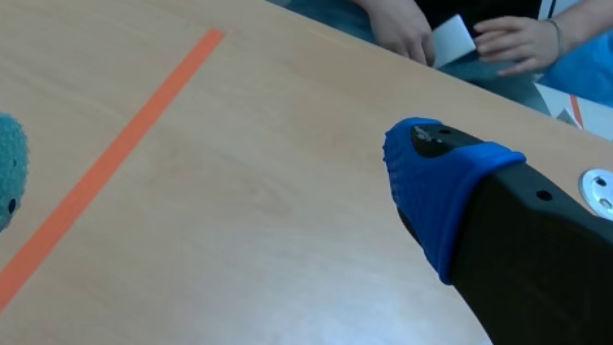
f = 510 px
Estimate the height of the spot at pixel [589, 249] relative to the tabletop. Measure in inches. Relative to the tabletop, the height of the spot at pixel [589, 249] is 12.6 in.
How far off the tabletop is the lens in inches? The camera is 14.6 in above the tabletop.
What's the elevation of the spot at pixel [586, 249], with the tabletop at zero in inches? The spot at pixel [586, 249] is 12.6 in above the tabletop.
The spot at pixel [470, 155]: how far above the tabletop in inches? Measured up from the tabletop, the spot at pixel [470, 155] is at 12.0 in.
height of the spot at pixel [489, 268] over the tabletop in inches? Measured up from the tabletop, the spot at pixel [489, 268] is at 11.7 in.
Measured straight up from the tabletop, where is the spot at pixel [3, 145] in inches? Measured up from the tabletop, the spot at pixel [3, 145] is at 10.8 in.
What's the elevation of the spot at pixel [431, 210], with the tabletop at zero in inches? Measured up from the tabletop, the spot at pixel [431, 210] is at 11.4 in.
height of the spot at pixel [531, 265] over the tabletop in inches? Measured up from the tabletop, the spot at pixel [531, 265] is at 12.1 in.
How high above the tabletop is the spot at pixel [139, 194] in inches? Relative to the tabletop, the height of the spot at pixel [139, 194] is 0.0 in.
